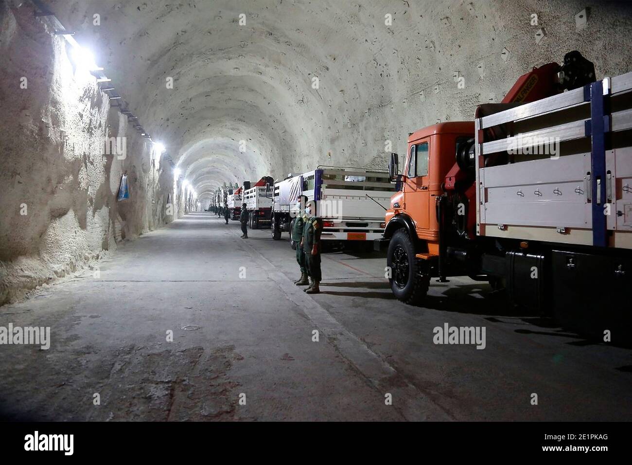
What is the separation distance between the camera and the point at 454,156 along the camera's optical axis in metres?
6.14

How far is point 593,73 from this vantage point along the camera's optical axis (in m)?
5.22

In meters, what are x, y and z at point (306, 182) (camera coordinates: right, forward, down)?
(-0.32, 14.32, -1.72)

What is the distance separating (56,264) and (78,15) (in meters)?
4.77

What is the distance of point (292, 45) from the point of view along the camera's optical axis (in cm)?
1506

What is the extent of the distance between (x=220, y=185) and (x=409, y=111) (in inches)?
2365

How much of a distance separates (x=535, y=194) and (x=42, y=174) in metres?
7.19

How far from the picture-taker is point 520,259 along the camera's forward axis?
14.7 ft

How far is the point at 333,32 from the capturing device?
13102 millimetres

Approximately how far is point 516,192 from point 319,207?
8.10 m

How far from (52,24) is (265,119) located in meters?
18.3

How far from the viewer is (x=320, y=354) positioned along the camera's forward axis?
4137mm

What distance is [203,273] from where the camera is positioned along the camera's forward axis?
9.23 meters

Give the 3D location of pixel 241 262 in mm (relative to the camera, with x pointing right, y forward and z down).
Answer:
(-1977, 11125, 805)

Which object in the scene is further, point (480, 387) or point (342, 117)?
point (342, 117)

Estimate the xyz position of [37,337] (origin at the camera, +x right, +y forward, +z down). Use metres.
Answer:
(-3.03, 4.56, 1.14)

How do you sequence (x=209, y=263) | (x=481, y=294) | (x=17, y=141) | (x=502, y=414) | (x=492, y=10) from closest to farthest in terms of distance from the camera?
(x=502, y=414), (x=17, y=141), (x=481, y=294), (x=492, y=10), (x=209, y=263)

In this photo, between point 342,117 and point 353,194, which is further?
point 342,117

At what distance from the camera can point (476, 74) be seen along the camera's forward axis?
9.81 m

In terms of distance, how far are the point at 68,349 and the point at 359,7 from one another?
10899mm

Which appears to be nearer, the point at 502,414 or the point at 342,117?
the point at 502,414

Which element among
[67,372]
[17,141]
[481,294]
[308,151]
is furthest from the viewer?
[308,151]

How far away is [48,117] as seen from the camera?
6953mm
